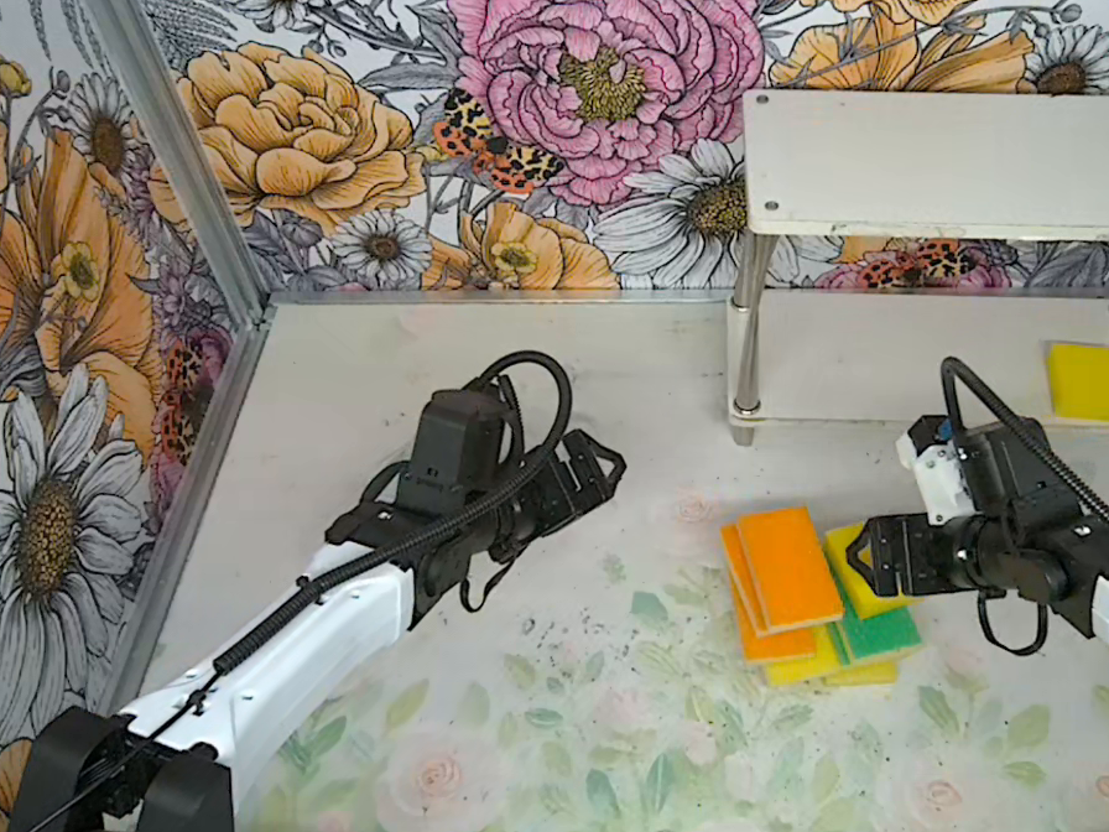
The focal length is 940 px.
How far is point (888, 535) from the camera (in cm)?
79.2
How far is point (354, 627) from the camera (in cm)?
55.5
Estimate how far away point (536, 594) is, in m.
0.972
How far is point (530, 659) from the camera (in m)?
0.921
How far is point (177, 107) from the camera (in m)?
1.057
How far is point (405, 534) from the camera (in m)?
0.620
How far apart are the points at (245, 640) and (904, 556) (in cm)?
49.4
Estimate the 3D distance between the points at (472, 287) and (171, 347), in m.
0.375
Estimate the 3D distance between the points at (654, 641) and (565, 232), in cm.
54.4
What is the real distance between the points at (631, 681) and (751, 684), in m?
0.116
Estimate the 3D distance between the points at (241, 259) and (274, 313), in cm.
8.1
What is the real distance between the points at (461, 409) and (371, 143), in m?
0.564
